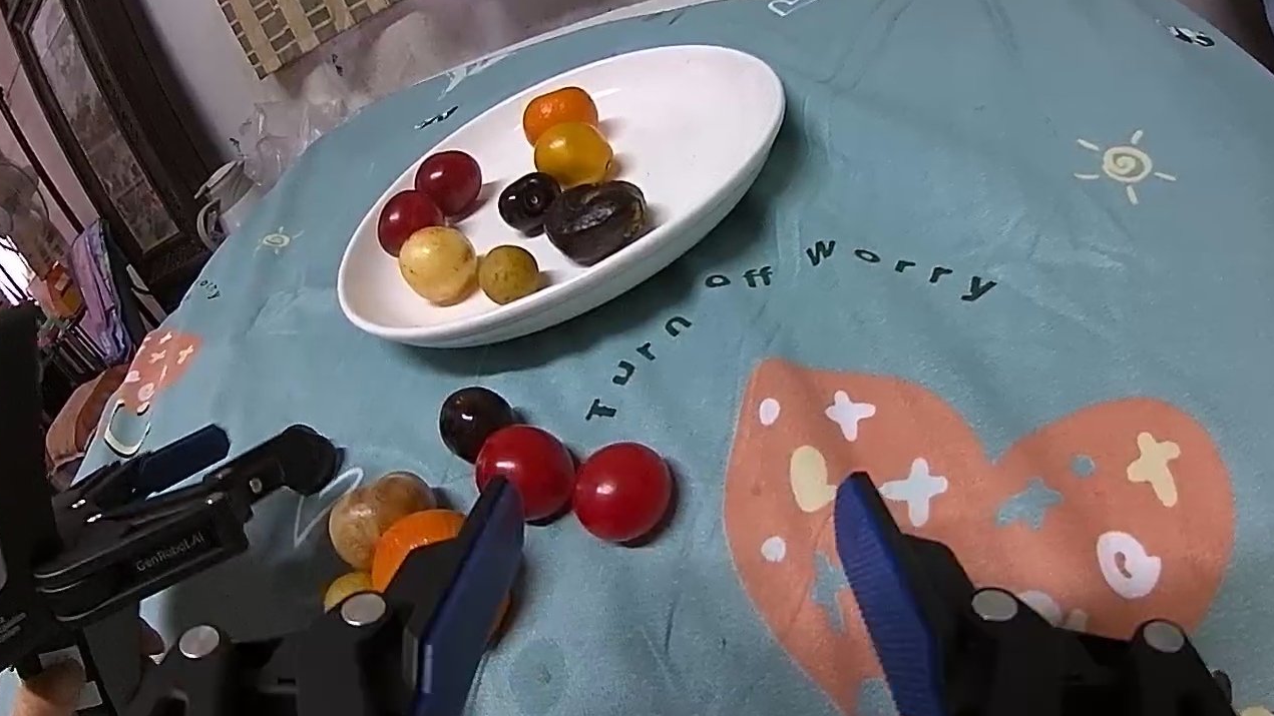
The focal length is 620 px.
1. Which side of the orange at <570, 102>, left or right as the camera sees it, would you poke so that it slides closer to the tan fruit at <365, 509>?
Right
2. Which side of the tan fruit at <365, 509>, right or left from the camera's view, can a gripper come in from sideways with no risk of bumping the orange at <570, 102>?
Left
